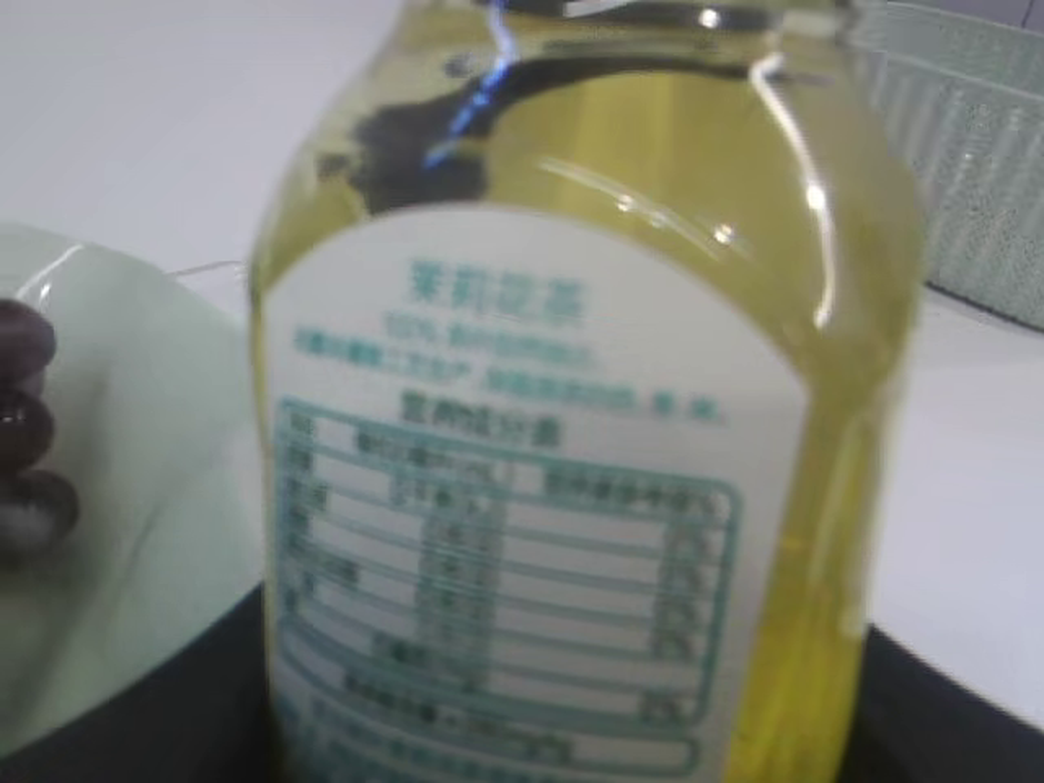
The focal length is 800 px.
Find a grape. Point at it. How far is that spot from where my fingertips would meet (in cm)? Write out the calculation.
Where the fingertips would meet: pixel (538, 576), depth ≈ 12.0 cm
Grape: pixel (26, 335), depth ≈ 16.7 cm
Ahead = object depth - fingertip depth = 16.7 - 12.0 = 4.7 cm
Right of the fingertips ≈ -10.5 cm
Down from the fingertips ≈ -3.8 cm
Distance = √(ahead² + right² + down²) = √(4.7² + (-10.5)² + (-3.8)²) = 12.1 cm
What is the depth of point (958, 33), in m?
0.455
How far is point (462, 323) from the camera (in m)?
0.072
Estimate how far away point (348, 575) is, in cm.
7.7
